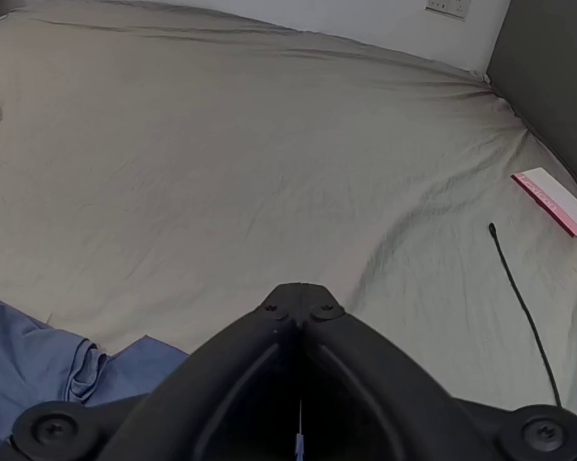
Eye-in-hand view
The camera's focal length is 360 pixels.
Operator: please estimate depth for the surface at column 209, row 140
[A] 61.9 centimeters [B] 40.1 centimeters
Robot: [A]
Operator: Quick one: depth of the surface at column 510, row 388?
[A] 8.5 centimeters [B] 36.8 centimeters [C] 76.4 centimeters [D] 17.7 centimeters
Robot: [B]
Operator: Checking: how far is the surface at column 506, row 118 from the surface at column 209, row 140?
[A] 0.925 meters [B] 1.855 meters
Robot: [A]
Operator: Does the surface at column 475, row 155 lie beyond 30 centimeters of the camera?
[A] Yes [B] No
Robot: [A]
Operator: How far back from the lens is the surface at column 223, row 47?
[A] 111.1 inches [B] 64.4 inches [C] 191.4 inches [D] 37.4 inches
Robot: [D]
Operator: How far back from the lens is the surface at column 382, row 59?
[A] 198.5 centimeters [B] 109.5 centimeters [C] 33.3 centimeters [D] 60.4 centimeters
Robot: [B]
